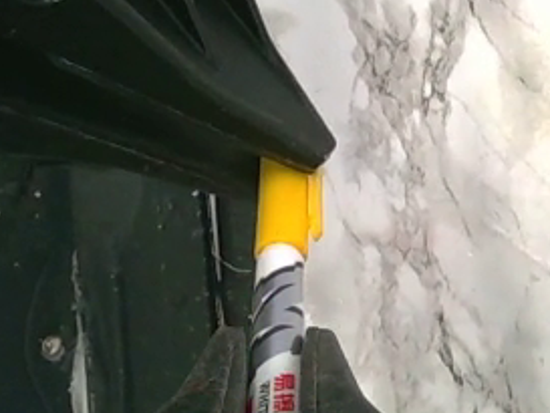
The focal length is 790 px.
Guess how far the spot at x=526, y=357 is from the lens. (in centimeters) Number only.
30.9
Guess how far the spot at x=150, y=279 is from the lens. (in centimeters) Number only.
35.9
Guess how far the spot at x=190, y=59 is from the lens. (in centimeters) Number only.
15.3
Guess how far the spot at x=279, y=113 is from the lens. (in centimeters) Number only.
16.8
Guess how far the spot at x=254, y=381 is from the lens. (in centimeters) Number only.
11.8
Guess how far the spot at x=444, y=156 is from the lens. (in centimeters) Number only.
33.0
